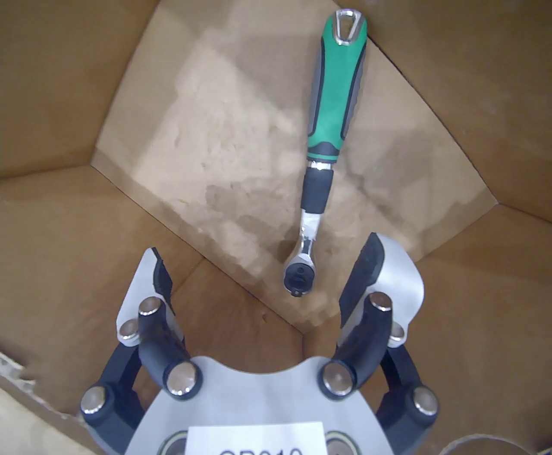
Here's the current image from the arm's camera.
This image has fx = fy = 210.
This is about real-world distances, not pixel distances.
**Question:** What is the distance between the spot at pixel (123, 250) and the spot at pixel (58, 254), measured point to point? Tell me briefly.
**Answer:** About 4.1 centimetres, straight-line.

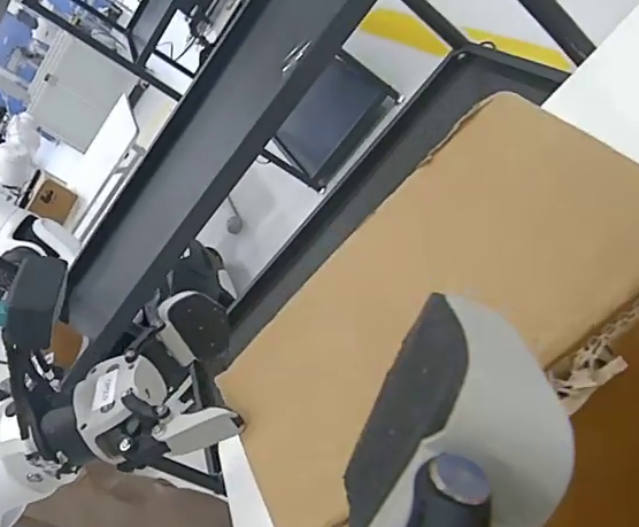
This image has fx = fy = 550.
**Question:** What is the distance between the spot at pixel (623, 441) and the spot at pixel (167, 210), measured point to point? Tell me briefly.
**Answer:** About 54.0 centimetres, straight-line.

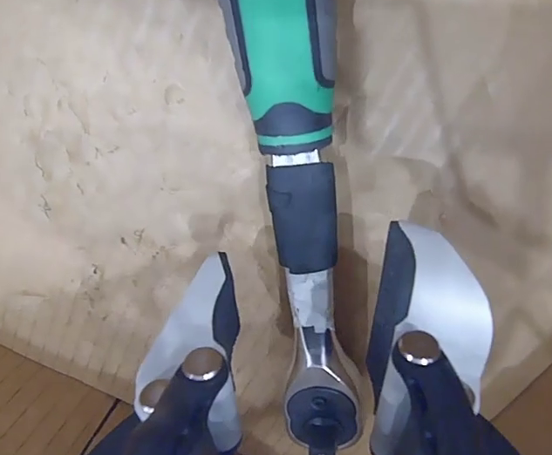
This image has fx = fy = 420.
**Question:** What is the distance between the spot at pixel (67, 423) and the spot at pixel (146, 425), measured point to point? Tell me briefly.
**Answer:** About 12.8 centimetres, straight-line.

